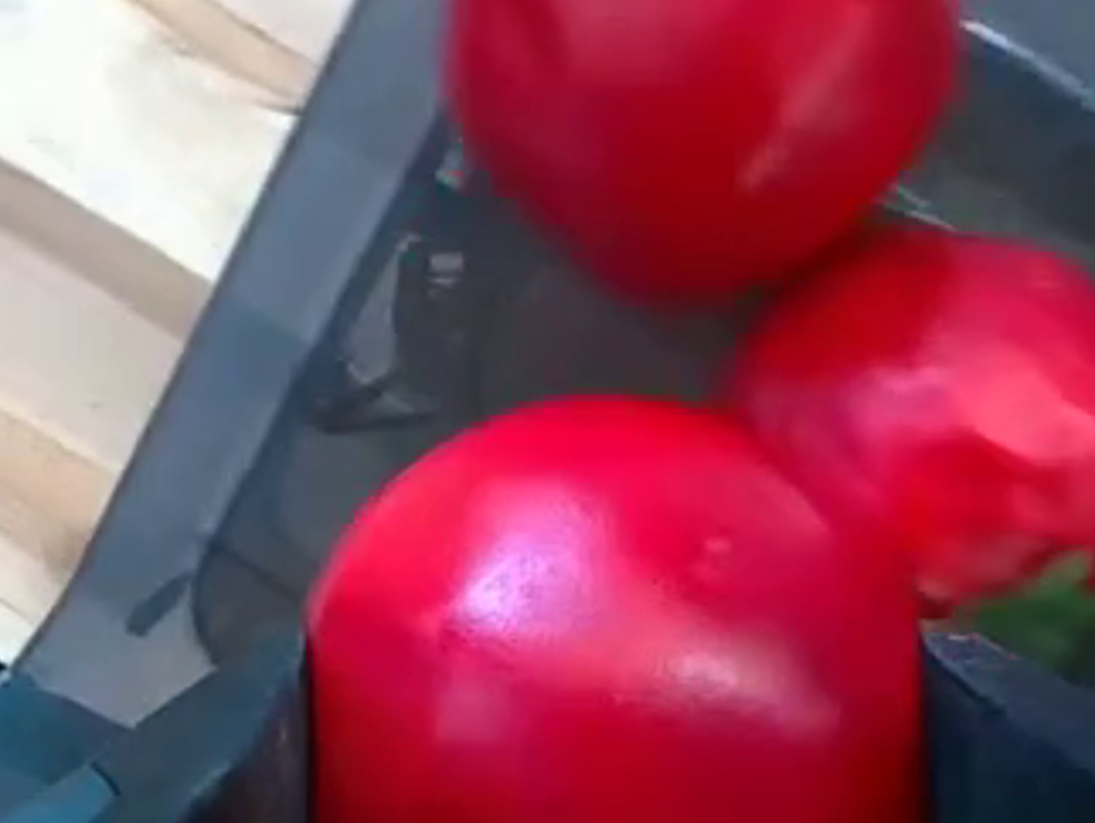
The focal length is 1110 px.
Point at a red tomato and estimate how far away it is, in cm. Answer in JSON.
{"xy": [702, 11], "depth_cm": 11.9}
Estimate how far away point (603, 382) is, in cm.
20.3
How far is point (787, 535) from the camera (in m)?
0.094
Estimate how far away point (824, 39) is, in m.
0.120
